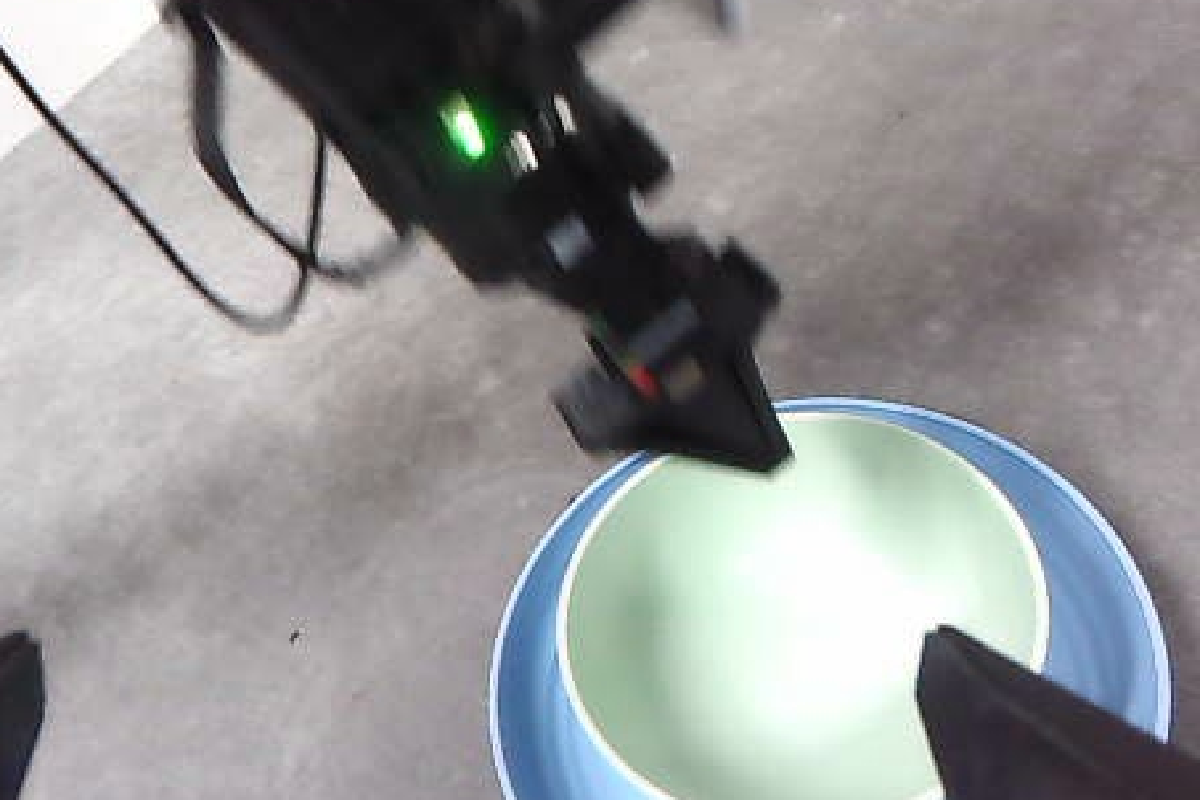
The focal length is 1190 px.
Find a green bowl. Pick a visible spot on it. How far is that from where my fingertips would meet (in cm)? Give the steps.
Where the fingertips would meet: at (489, 667), depth: about 12.3 cm
Green bowl: at (743, 610), depth: about 39.9 cm
Forward = object depth - fingertip depth = 39.9 - 12.3 = 27.6 cm
Right of the fingertips: about 8.7 cm
Down from the fingertips: about 4.7 cm
Straight-line distance = sqrt(forward^2 + right^2 + down^2) = sqrt(27.6^2 + 8.7^2 + 4.7^2) = 29.3 cm
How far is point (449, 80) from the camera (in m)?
0.254
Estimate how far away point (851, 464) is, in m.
0.384
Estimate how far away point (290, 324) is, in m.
0.600
